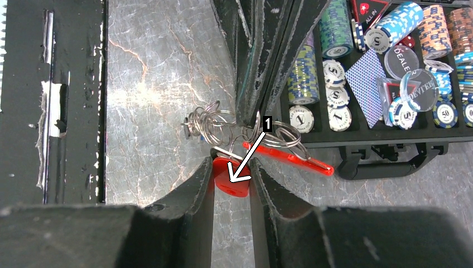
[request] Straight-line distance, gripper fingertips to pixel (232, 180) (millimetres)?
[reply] The straight-line distance between the gripper tips and pixel (232, 180) is 16 millimetres.
